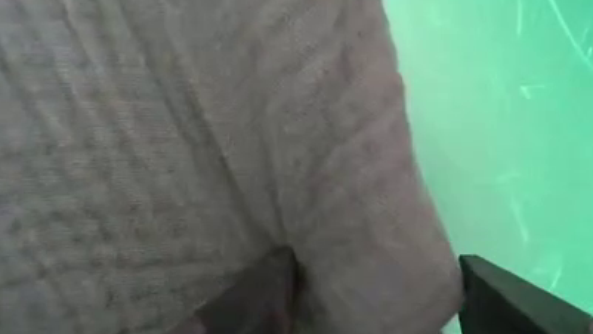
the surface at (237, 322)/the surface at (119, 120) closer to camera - The surface at (237, 322)
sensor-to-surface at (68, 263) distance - 9.3 cm
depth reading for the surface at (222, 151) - 10.0 cm
